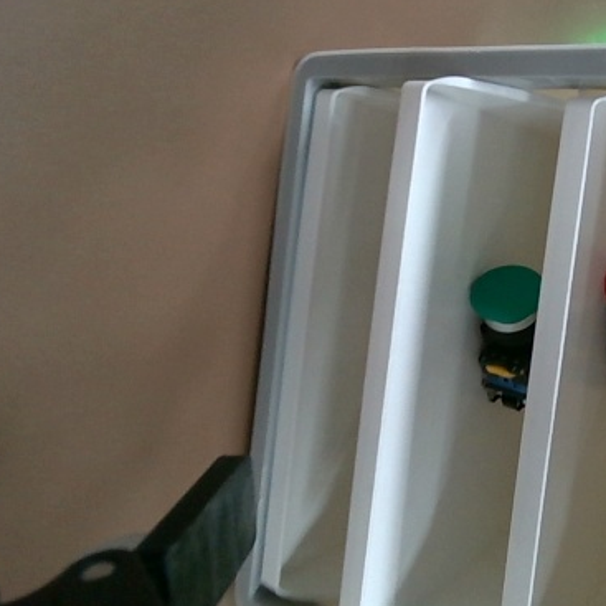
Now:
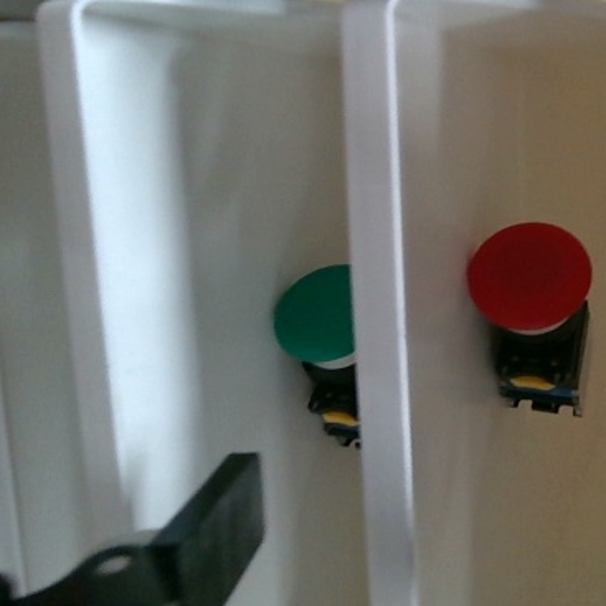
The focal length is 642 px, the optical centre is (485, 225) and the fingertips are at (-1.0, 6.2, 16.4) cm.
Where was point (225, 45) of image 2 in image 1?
[481, 113]
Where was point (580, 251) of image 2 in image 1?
out of view
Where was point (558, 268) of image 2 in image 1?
out of view
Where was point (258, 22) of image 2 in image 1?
[509, 104]
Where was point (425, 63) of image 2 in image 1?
[602, 140]
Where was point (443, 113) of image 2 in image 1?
out of view
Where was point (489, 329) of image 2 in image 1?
out of view
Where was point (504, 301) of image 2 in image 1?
out of view
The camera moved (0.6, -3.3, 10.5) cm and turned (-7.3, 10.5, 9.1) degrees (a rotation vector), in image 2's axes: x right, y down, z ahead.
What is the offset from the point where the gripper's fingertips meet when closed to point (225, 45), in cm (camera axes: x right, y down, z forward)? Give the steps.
Same point in image 1: (481, 113)
Lens distortion: small
Without the rotation = (481, 113) rotated by (7.3, -10.5, -9.1) degrees = (335, 35)
Disparity in x = 335 - 225 = 110 px
Pixels from centre = 335 - 485 = -150 px
Depth = (focal length * move right - pixels from centre * move ahead) / disparity = (642 * 0.6 - (-150) * 10.5) / 110 = (385.2 - (-1575)) / 110 = 1960.2 / 110 = 17.8 cm
Right of the camera = (x - centre x) * depth / focal length = (225 - 485) * 17.8 / 642 = -7.2 cm
Down from the camera = (y - centre y) * depth / focal length = (45 - 225) * 17.8 / 642 = -5.0 cm
From the fingertips = (right, down, depth) - fingertips = (-7.2, -5.0, 17.8) - (-1.0, 6.2, 16.4) = (-6.2, -11.2, 1.4) cm
Is that point where the fingertips would close? no
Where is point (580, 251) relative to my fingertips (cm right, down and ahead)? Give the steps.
Same point in image 1: out of view, so can't triangulate
Depth: about 19.5 cm
Right of the camera = (x - centre x) * depth / focal length = (580 - 485) * 19.5 / 642 = 2.9 cm
Down from the camera = (y - centre y) * depth / focal length = (251 - 225) * 19.5 / 642 = 0.8 cm
From the fingertips = (right, down, depth) - fingertips = (2.9, 0.8, 19.5) - (-1.0, 6.2, 16.4) = (3.9, -5.4, 3.1) cm
Is that point where the fingertips would close? no
